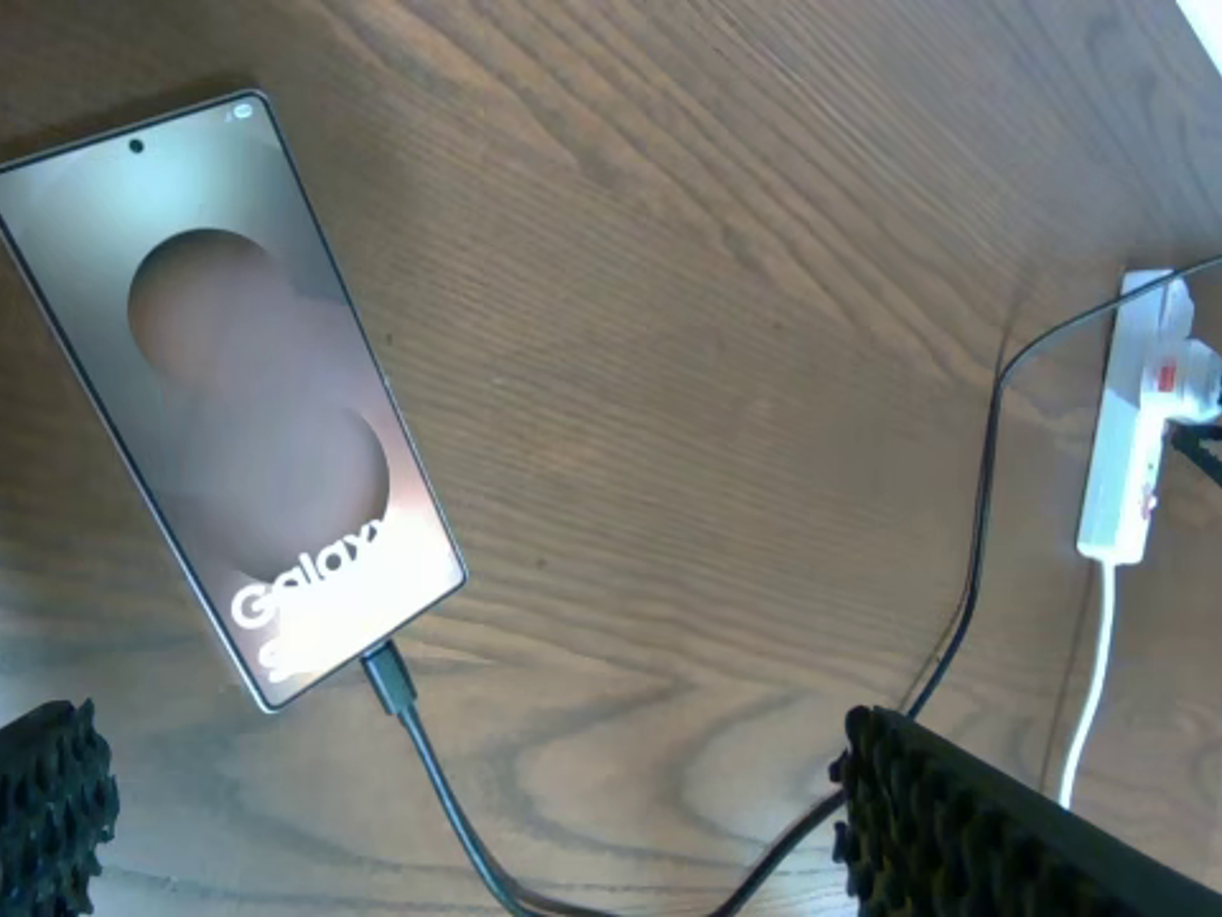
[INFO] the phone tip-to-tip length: 16 cm
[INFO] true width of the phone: 8 cm
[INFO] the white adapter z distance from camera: 55 cm
